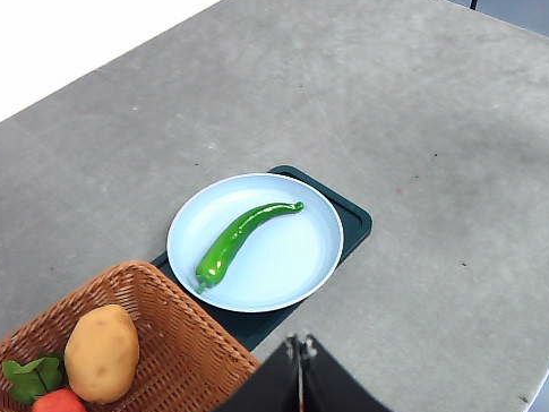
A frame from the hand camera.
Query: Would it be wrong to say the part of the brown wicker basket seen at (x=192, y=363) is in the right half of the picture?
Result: yes
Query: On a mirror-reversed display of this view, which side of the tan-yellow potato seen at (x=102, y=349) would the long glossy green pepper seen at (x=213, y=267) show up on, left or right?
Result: left
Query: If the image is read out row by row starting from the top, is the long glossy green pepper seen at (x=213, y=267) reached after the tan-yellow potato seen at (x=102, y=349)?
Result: no
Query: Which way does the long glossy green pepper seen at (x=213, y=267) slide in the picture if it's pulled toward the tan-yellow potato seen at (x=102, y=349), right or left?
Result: left
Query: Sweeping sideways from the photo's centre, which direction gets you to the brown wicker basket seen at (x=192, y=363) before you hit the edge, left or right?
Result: left
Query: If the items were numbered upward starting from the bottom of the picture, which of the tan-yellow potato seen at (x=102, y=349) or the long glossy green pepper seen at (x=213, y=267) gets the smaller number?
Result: the tan-yellow potato
